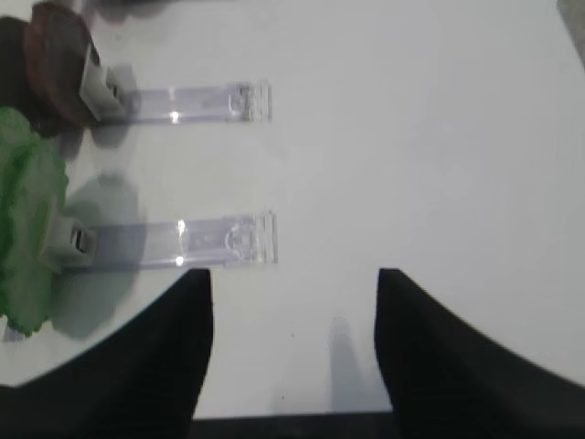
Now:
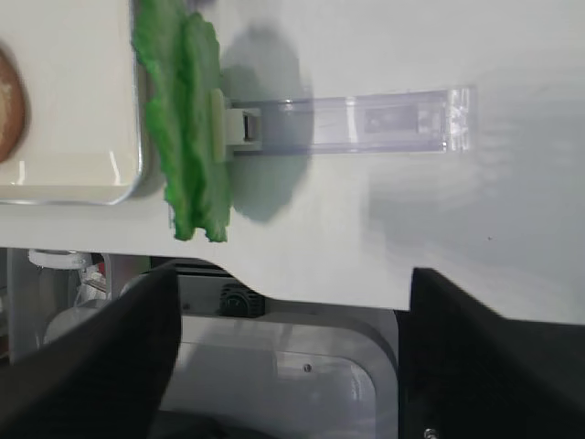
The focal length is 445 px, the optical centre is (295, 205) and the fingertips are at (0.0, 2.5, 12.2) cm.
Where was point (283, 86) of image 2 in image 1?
[122, 217]
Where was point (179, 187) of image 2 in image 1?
out of view
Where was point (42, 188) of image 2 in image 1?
out of view
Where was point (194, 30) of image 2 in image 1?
[40, 150]
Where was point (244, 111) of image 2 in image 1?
[77, 223]
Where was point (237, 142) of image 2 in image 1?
[64, 246]
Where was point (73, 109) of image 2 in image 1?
out of view
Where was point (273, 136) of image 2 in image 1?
[105, 254]
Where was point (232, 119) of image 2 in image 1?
[61, 224]
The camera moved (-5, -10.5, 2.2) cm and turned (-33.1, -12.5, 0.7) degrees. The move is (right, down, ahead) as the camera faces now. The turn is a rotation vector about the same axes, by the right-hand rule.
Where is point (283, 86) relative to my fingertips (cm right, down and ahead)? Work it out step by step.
Same point in image 1: (122, 217)
Lens distortion: small
Corrected for the turn = (122, 217) rotated by (33.1, 12.5, -0.7) degrees = (209, -59)
Shift in y = -59 - 86 = -145 px
Pixels from centre = -59 - 205 = -264 px
Depth = (focal length * move down - pixels from centre * move ahead) / shift = (445 * (-10.5) - (-264) * 2.2) / (-145) = (-4672.5 - (-580.8)) / (-145) = -4091.7 / (-145) = 28.2 cm
Right of the camera = (x - centre x) * depth / focal length = (283 - 295) * 28.2 / 445 = -0.8 cm
Down from the camera = (y - centre y) * depth / focal length = (86 - 205) * 28.2 / 445 = -7.5 cm
Offset = (right, down, depth) - fingertips = (-0.8, -7.5, 28.2) - (0.0, 2.5, 12.2) = (-0.8, -10.0, 16.0) cm
Would closing now pinch that exact spot? no
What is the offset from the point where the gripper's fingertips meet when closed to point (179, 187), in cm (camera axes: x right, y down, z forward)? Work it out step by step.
Same point in image 1: out of view, so can't triangulate
Estimated depth ≈ 18.6 cm
Right of the camera = (x - centre x) * depth / focal length = (179 - 295) * 18.6 / 445 = -4.8 cm
Down from the camera = (y - centre y) * depth / focal length = (187 - 205) * 18.6 / 445 = -0.8 cm
Offset = (right, down, depth) - fingertips = (-4.8, -0.8, 18.6) - (0.0, 2.5, 12.2) = (-4.8, -3.3, 6.4) cm
Would closing now pinch that exact spot? no
